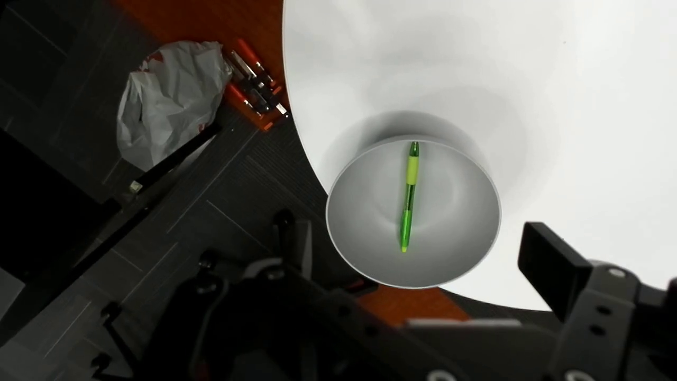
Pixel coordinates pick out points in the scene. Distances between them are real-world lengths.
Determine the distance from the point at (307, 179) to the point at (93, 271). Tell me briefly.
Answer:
Around 1.0 m, point to point.
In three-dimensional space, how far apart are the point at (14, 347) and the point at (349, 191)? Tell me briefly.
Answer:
Just about 2.4 m.
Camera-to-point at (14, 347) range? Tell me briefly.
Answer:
1.9 m or so.
